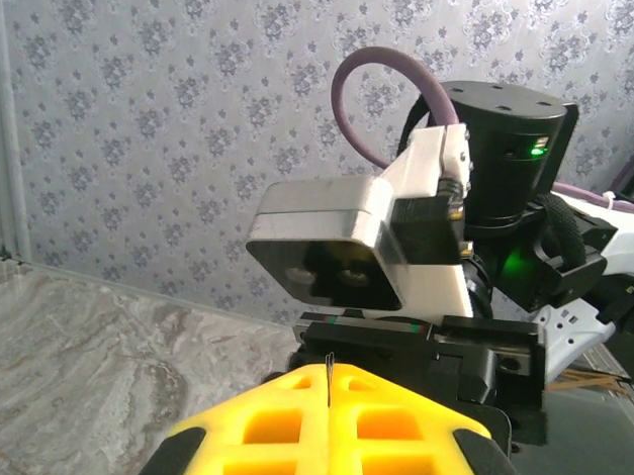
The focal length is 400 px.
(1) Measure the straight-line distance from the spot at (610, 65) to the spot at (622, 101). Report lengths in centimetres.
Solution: about 6.0 centimetres
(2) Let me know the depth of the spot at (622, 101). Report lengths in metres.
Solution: about 0.577 metres
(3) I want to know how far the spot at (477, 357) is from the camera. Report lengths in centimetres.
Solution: about 12.9 centimetres
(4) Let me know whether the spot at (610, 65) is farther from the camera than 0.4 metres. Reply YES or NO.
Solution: YES
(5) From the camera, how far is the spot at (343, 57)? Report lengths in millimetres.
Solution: about 580 millimetres
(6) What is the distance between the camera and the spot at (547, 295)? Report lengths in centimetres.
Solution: about 22.1 centimetres
